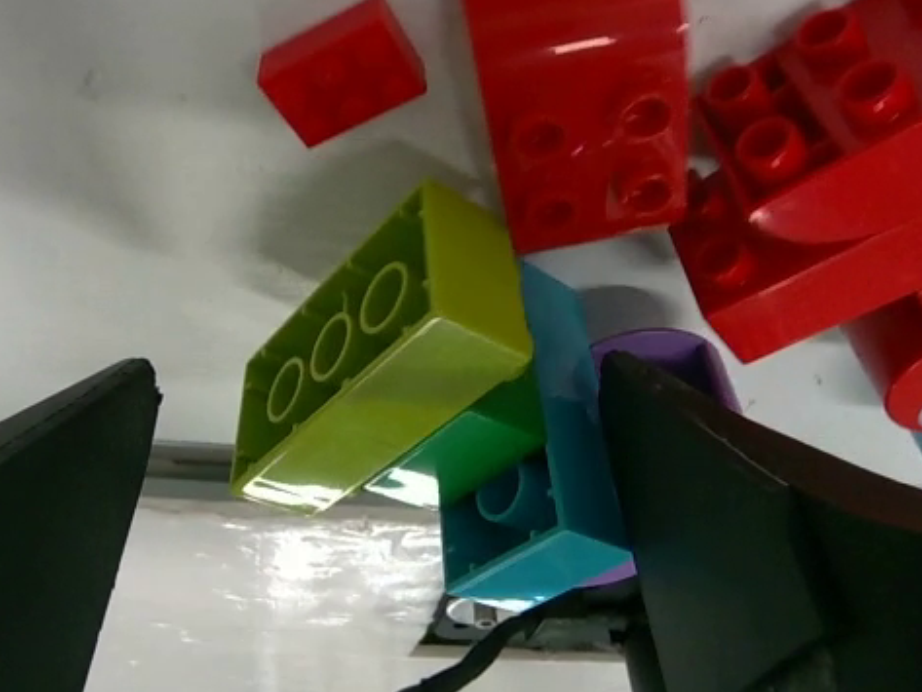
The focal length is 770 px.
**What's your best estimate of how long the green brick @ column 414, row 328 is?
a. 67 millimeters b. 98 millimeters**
a

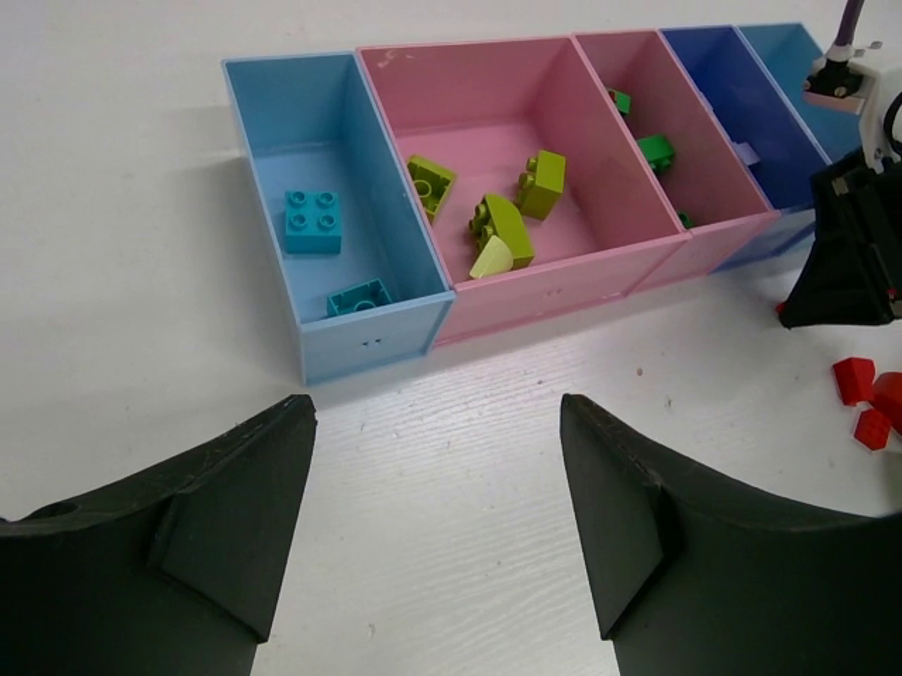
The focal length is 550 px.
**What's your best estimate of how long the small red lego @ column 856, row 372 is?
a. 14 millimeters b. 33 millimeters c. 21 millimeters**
b

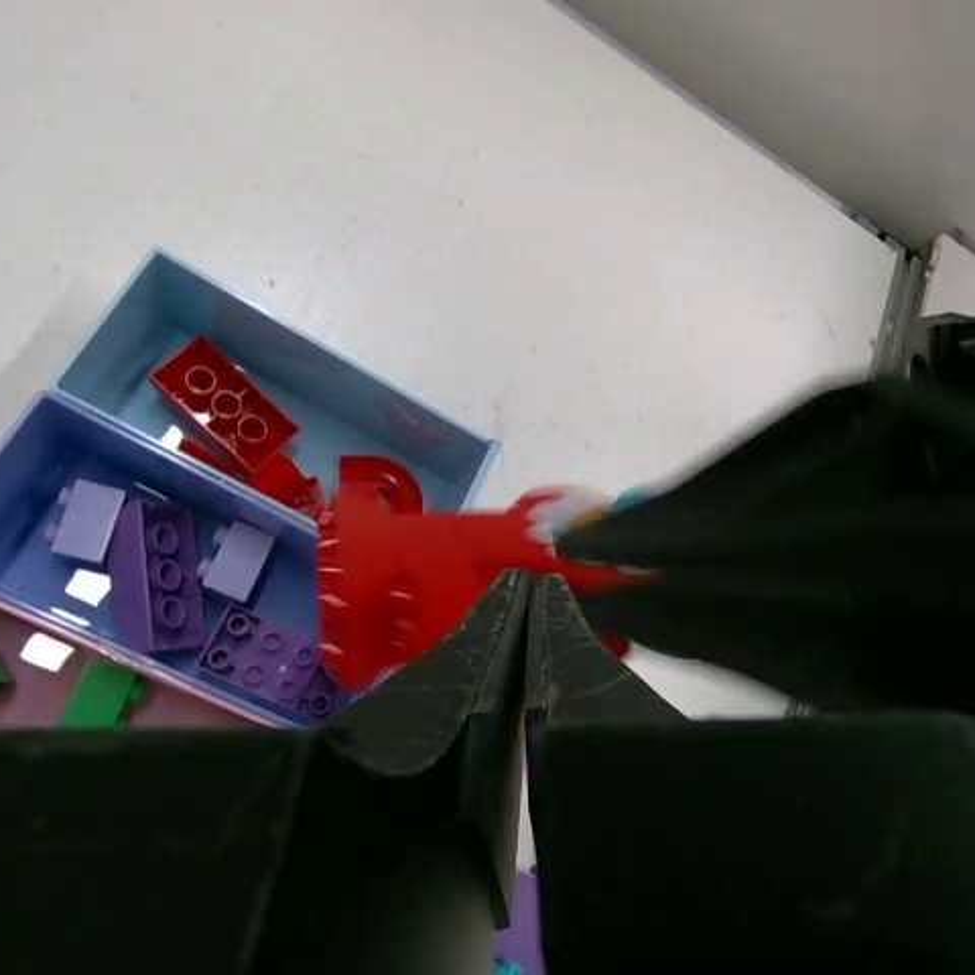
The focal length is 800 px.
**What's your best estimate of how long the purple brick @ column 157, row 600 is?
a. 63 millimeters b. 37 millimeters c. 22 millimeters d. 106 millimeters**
a

